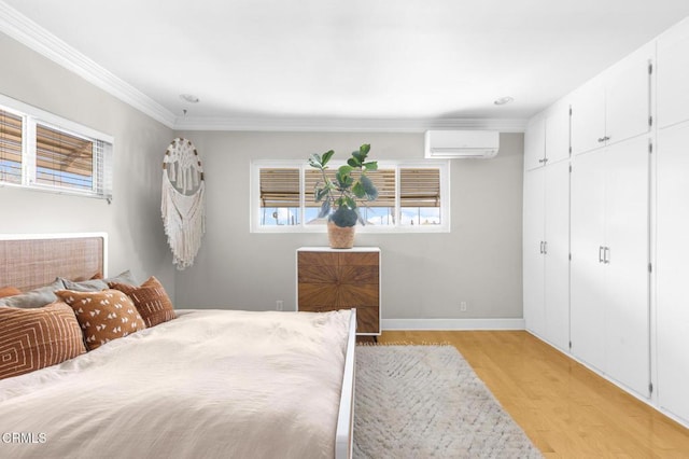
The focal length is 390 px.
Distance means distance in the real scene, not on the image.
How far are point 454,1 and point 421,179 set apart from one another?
9.06 feet

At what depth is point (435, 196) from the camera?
15.8 feet

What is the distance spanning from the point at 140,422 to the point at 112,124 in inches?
118

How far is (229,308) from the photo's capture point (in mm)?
4594

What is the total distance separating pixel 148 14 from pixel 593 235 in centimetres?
369

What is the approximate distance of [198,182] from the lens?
14.4 feet

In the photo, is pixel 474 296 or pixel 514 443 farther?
pixel 474 296

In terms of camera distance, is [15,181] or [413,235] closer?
[15,181]

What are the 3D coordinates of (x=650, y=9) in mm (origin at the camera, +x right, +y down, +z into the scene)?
(1798, -1293, 2262)

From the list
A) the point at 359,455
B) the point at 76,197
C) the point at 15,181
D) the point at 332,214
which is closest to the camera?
the point at 359,455

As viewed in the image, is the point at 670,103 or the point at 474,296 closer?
the point at 670,103

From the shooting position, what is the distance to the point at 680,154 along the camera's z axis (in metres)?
2.40

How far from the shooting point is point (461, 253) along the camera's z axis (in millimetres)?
4691

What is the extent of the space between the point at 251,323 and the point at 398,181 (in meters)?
2.93

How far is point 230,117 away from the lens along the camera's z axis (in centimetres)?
452

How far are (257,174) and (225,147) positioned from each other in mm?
488

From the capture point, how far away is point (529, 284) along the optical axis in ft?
14.8

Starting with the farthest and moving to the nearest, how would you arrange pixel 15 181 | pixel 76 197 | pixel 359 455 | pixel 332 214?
1. pixel 332 214
2. pixel 76 197
3. pixel 15 181
4. pixel 359 455

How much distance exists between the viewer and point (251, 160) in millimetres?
4656

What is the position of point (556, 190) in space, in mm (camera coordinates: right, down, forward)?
(2130, -396, 3879)

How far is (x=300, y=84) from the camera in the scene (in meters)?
3.45

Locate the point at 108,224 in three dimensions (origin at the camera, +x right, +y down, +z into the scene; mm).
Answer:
(-2063, -42, 3363)

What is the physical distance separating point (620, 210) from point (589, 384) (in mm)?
1373
